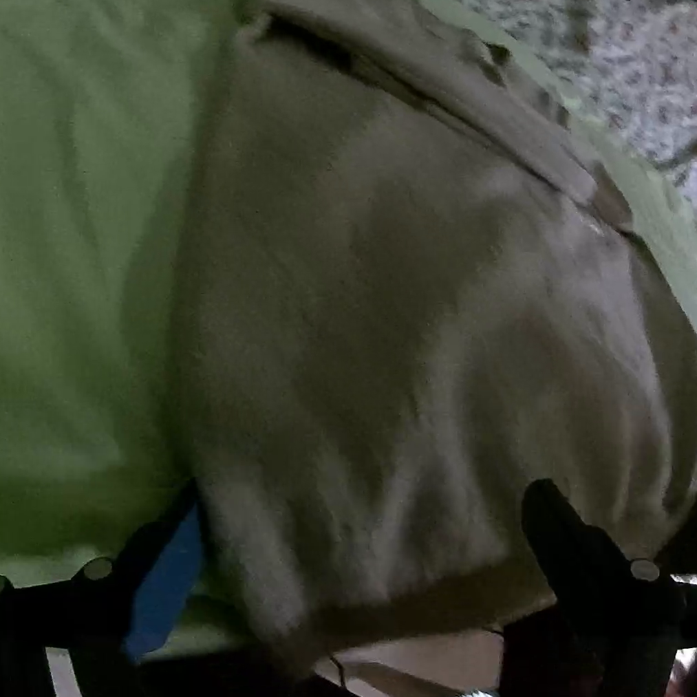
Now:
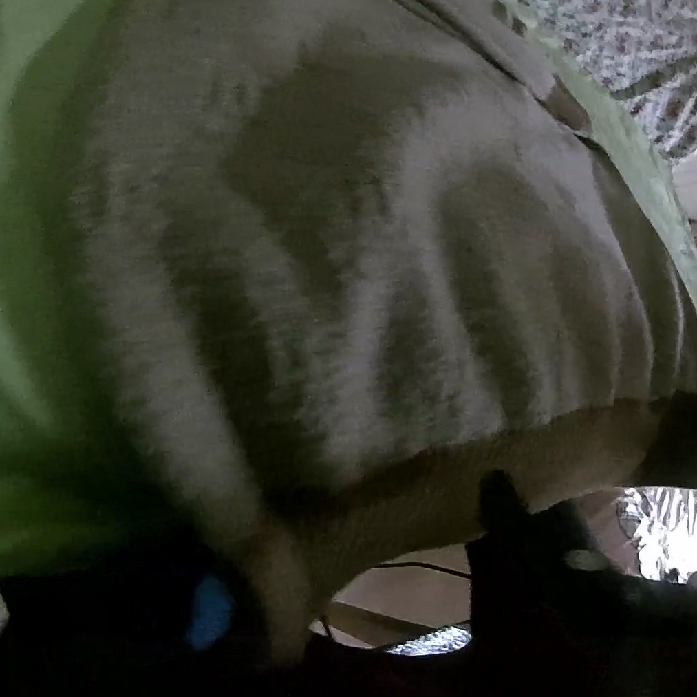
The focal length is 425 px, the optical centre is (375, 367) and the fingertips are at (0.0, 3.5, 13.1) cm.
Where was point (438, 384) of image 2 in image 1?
[453, 532]
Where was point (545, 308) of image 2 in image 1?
[556, 455]
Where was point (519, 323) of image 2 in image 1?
[527, 475]
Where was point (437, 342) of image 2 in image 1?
[452, 504]
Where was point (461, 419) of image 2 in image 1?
[471, 554]
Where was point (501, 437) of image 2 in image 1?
[503, 564]
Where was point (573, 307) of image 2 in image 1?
[585, 445]
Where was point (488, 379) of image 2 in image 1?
[494, 522]
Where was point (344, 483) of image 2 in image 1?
[378, 604]
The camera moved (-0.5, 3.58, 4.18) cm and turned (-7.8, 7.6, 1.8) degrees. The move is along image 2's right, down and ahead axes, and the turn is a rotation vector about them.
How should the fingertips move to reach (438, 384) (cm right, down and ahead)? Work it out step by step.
Same point in image 1: (453, 532)
Lens distortion: too large to triangulate
Estimated depth ≈ 11.2 cm
Right of the camera = (x - centre x) × depth / focal length = (438 - 375) × 11.2 / 425 = 1.7 cm
Down from the camera = (y - centre y) × depth / focal length = (384 - 367) × 11.2 / 425 = 0.4 cm
Offset = (right, down, depth) - fingertips = (1.7, 0.4, 11.2) - (0.0, 3.5, 13.1) = (1.7, -3.1, -1.9) cm
Between the fingers? no
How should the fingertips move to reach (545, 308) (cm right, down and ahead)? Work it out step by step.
Same point in image 1: (556, 455)
Lens distortion: too large to triangulate
Estimated depth ≈ 15.4 cm
Right of the camera ≈ 6.6 cm
Down from the camera ≈ -2.3 cm
Offset = (right, down, depth) - fingertips = (6.6, -2.3, 15.4) - (0.0, 3.5, 13.1) = (6.6, -5.8, 2.3) cm
Between the fingers? no
